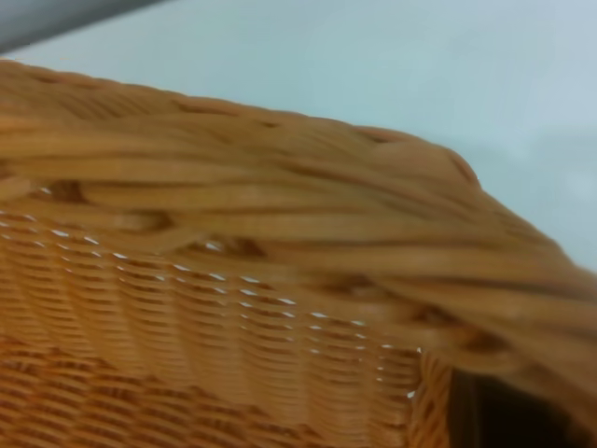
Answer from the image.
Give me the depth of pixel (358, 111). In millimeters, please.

About 476 mm

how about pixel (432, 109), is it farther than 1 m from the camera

No

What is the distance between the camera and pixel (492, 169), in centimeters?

About 44.4 cm

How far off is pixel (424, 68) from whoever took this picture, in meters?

About 0.460 m

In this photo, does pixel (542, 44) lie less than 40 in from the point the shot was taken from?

Yes

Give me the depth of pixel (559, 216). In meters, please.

About 0.431 m

